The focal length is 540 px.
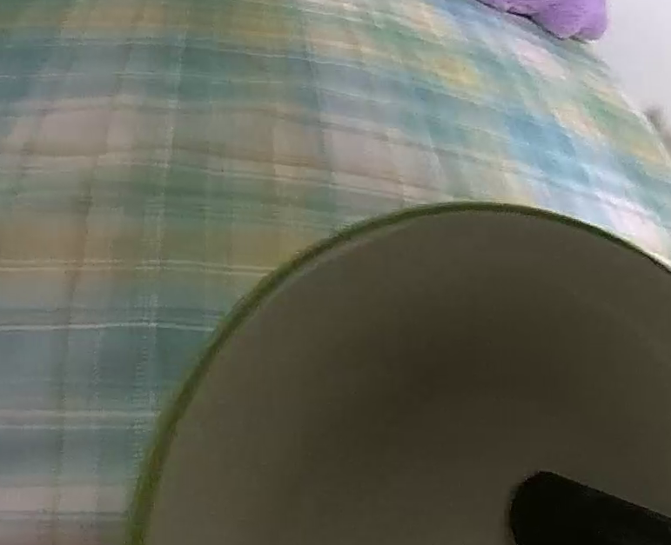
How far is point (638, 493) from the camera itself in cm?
10.0

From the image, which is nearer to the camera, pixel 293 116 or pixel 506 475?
pixel 506 475

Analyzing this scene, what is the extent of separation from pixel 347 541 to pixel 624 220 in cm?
30.0

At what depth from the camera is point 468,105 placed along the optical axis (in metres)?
0.317

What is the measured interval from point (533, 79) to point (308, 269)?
383mm

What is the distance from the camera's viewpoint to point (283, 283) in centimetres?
7.6

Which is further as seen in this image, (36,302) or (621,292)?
(36,302)

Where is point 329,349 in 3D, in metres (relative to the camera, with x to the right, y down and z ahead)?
(-0.001, 0.013, 0.086)

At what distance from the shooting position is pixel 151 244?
0.600 ft

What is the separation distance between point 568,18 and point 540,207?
0.334m

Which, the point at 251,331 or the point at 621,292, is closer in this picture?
the point at 251,331

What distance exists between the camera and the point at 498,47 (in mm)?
404

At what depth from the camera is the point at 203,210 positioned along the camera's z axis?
7.81 inches

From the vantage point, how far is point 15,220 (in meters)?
0.171

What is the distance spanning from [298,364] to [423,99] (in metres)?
0.256

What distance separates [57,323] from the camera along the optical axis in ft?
0.505

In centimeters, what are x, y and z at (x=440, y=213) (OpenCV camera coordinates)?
(1.7, -1.0, 8.8)

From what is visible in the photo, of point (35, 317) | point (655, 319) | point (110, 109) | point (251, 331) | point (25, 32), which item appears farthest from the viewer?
point (25, 32)

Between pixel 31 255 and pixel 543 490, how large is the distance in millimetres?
172

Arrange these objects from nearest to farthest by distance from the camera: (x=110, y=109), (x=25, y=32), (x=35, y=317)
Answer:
1. (x=35, y=317)
2. (x=110, y=109)
3. (x=25, y=32)

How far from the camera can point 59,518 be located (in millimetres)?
120

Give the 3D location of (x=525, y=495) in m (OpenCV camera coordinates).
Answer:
(0.043, 0.048, 0.105)

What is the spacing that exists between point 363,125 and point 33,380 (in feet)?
0.630
